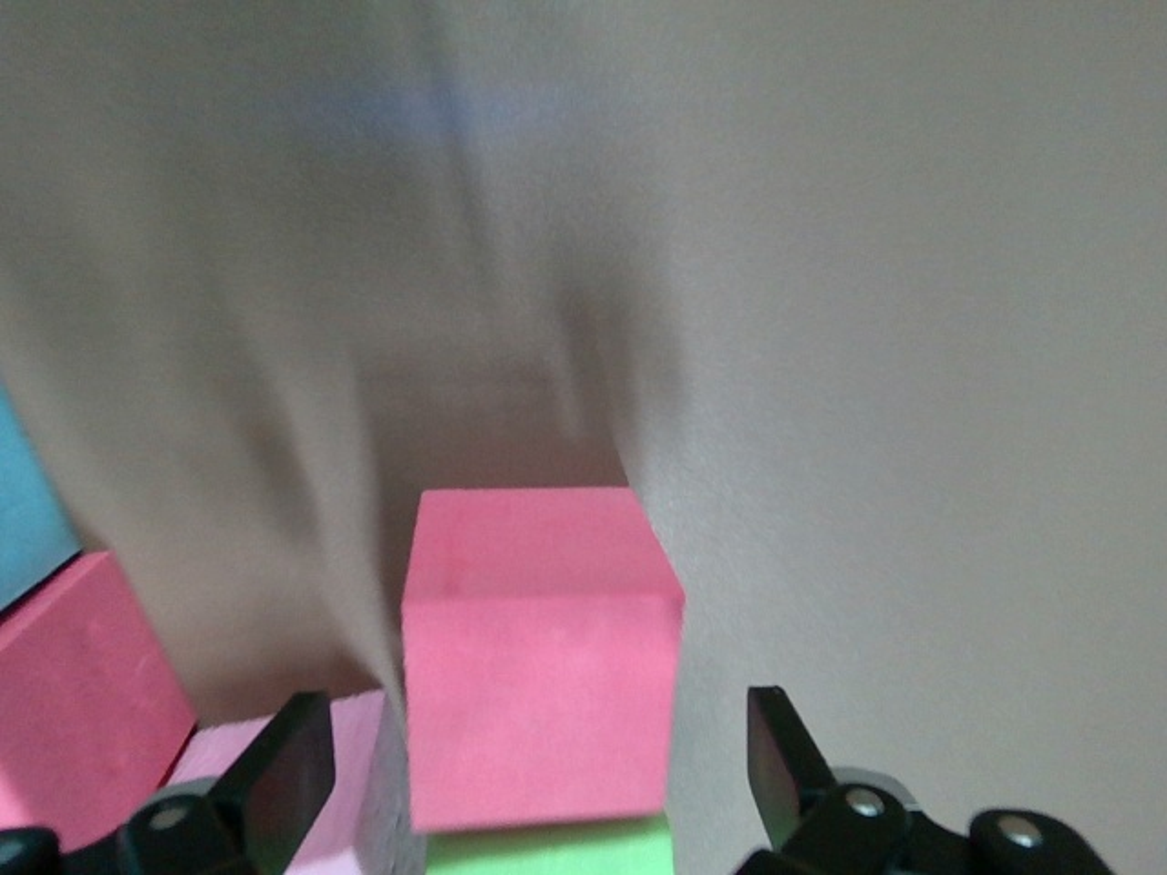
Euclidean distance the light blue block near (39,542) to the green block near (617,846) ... 16.4 cm
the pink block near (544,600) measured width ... 5.8 cm
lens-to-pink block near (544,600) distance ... 14.7 cm
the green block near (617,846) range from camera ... 16.9 cm
